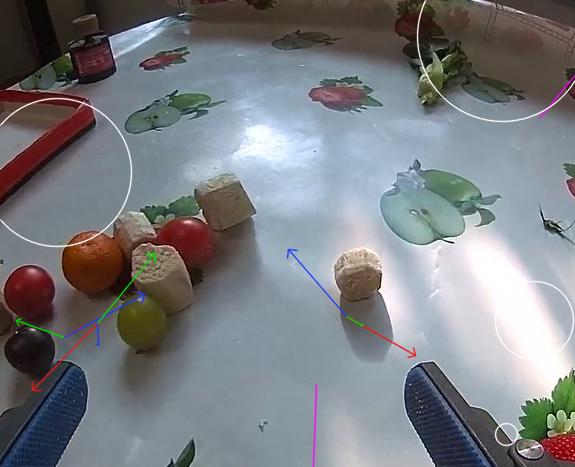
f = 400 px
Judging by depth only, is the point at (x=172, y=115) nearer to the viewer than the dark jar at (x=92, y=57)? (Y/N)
Y
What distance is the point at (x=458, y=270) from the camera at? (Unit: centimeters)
about 23.0 cm
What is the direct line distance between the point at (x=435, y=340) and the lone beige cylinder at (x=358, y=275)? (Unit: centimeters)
about 5.4 cm
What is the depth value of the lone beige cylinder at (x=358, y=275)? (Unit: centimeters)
about 20.7 cm
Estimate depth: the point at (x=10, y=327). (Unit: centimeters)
about 20.0 cm
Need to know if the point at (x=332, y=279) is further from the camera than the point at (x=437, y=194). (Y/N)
N
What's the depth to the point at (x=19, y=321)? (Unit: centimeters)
about 20.3 cm
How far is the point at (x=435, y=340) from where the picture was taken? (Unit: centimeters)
about 19.7 cm
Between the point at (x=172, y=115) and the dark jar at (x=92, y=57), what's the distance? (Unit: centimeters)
about 19.8 cm
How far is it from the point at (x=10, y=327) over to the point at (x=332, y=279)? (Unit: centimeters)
about 19.8 cm
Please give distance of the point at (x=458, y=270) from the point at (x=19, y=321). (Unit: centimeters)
about 27.0 cm
